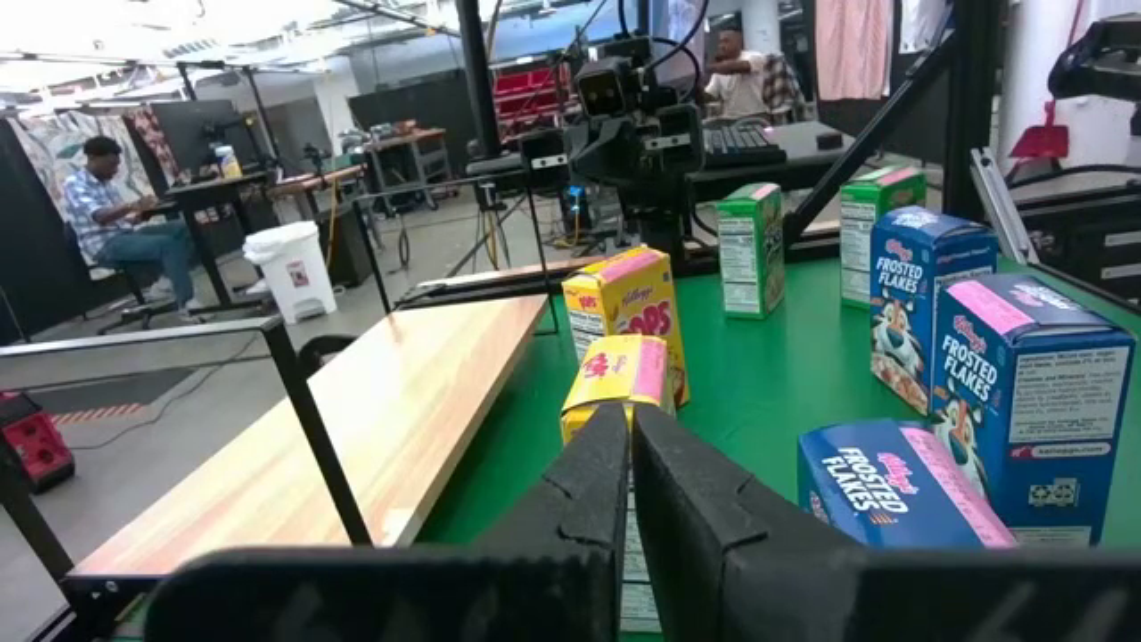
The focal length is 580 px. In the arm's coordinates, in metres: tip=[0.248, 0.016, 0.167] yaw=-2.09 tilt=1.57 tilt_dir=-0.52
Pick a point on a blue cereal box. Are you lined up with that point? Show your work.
Blue cereal box: at (933, 248)
Spot straight below the gripper: below the picture
Gap right in the picture ≈ 0.198 m
Gap up in the picture ≈ 0.244 m
Picture right, in the arm's axes = (cos(yaw), sin(yaw)) = (cos(-2.09), sin(-2.09)) = (-0.496, -0.868)
Picture up, in the arm's axes = (-sin(yaw), cos(yaw)) = (0.868, -0.496)
Move = gap right × picture right + gap up × picture up = 0.198 × (-0.496, -0.868) + 0.244 × (0.868, -0.496) = (0.114, -0.293) m
Target = tip + move = (0.248, 0.016) + (0.114, -0.293) = (0.362, -0.277) m
Length of the move = √(0.114² + (-0.293)²) = 0.314 m
Lined up (within 0.02 m)? 0.314 ≥ 0.02, so no
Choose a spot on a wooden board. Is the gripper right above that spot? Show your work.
Wooden board: at (405, 389)
Spot straight below the gripper: below the picture
Gap right in the picture ≈ -0.174 m
Gap up in the picture ≈ 0.327 m
Picture right, in the arm's axes = (cos(yaw), sin(yaw)) = (cos(-2.09), sin(-2.09)) = (-0.496, -0.868)
Picture up, in the arm's axes = (-sin(yaw), cos(yaw)) = (0.868, -0.496)
Move = gap right × picture right + gap up × picture up = -0.174 × (-0.496, -0.868) + 0.327 × (0.868, -0.496) = (0.370, -0.011) m
Target = tip + move = (0.248, 0.016) + (0.370, -0.011) = (0.618, 0.005) m
Length of the move = √(0.370² + (-0.011)²) = 0.370 m
Lined up (within 0.02 m)? 0.370 ≥ 0.02, so no
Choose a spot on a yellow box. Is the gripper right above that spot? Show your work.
Yellow box: at (619, 291)
Spot straight below the gripper: below the picture
Gap right in the picture ≈ 0.009 m
Gap up in the picture ≈ 0.280 m
Picture right, in the arm's axes = (cos(yaw), sin(yaw)) = (cos(-2.09), sin(-2.09)) = (-0.496, -0.868)
Picture up, in the arm's axes = (-sin(yaw), cos(yaw)) = (0.868, -0.496)
Move = gap right × picture right + gap up × picture up = 0.009 × (-0.496, -0.868) + 0.280 × (0.868, -0.496) = (0.239, -0.147) m
Target = tip + move = (0.248, 0.016) + (0.239, -0.147) = (0.487, -0.131) m
Length of the move = √(0.239² + (-0.147)²) = 0.281 m
Lined up (within 0.02 m)? 0.281 ≥ 0.02, so no
